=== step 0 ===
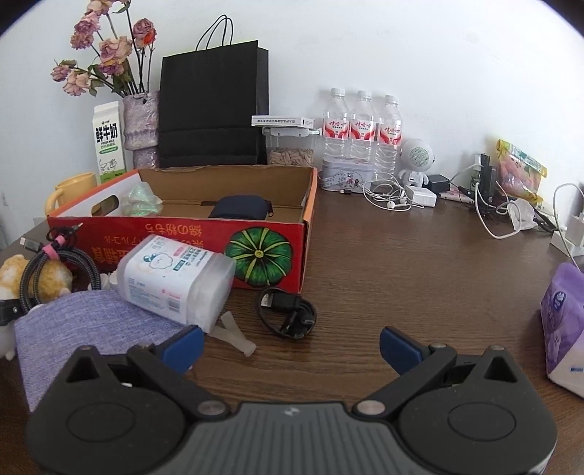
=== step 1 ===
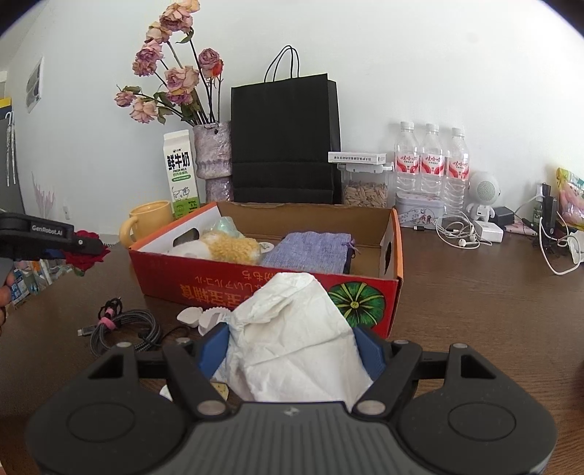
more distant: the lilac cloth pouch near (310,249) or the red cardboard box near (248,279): the lilac cloth pouch
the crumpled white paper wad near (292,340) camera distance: 11.4 centimetres
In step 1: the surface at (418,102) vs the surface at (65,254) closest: the surface at (65,254)
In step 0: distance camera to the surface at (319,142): 57.2 centimetres
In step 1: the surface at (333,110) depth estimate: 52.9 centimetres
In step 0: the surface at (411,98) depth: 52.2 centimetres
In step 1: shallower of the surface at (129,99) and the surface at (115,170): the surface at (129,99)
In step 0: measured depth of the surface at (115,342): 15.0 centimetres
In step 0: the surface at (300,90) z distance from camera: 55.7 centimetres
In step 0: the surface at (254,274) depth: 23.7 centimetres
